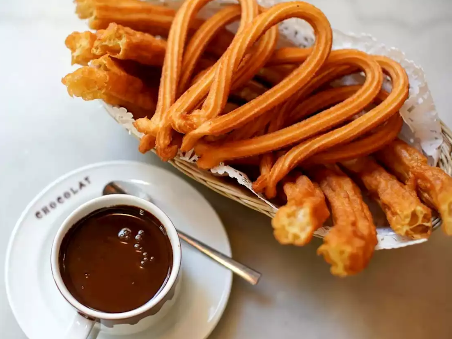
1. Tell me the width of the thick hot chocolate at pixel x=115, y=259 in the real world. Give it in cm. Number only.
6.8
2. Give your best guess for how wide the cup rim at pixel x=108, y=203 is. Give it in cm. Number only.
7.9
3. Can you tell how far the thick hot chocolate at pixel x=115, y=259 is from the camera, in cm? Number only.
40.7
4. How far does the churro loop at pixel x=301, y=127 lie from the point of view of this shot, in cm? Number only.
42.4
